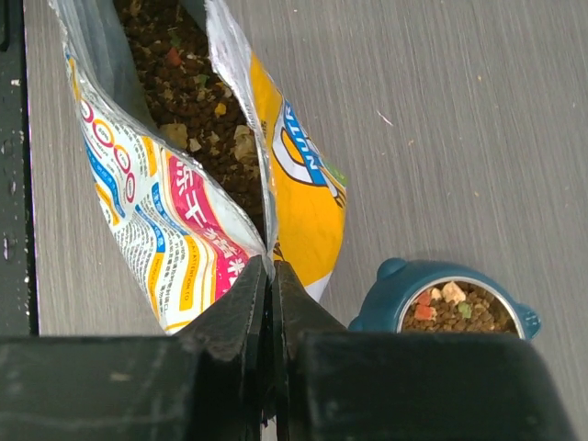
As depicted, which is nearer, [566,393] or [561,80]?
[566,393]

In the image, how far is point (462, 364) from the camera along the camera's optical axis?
0.033 meters

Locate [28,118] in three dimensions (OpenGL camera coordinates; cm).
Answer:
(-26.6, 10.2, -38.3)

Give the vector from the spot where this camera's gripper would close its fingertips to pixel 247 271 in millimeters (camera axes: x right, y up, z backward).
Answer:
(-5, 1, 24)

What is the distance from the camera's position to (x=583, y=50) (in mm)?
526

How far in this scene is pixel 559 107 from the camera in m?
0.506

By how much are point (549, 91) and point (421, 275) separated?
316mm

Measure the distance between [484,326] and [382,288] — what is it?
97mm

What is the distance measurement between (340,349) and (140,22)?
1.501 feet

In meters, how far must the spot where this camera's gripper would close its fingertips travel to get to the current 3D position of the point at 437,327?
0.270

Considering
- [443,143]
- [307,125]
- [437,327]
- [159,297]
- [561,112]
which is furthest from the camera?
[561,112]

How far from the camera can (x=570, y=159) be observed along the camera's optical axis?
19.62 inches

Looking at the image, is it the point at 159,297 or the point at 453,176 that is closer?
the point at 159,297

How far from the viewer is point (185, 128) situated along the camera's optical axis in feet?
1.300

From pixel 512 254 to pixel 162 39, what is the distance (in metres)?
0.452

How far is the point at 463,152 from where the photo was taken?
0.471 meters

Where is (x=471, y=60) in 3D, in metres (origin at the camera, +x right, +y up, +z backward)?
(0.216, 0.195, -0.491)

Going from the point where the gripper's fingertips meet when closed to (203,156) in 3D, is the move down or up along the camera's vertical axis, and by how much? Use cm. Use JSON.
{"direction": "up", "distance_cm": 8.2}

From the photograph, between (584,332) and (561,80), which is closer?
(584,332)

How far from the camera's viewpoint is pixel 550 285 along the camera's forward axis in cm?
46.9

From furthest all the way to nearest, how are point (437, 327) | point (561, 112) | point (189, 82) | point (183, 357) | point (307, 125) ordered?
point (561, 112) → point (307, 125) → point (189, 82) → point (437, 327) → point (183, 357)

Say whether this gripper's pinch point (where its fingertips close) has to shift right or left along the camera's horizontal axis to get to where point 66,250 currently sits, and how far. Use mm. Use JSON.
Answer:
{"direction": "left", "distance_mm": 209}

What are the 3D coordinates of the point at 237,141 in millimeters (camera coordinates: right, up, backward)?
(-58, 80, -399)

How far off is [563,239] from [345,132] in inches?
11.44

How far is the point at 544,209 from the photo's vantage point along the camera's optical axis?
48.2 centimetres

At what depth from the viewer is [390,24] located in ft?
1.559

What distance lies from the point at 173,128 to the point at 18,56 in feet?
0.561
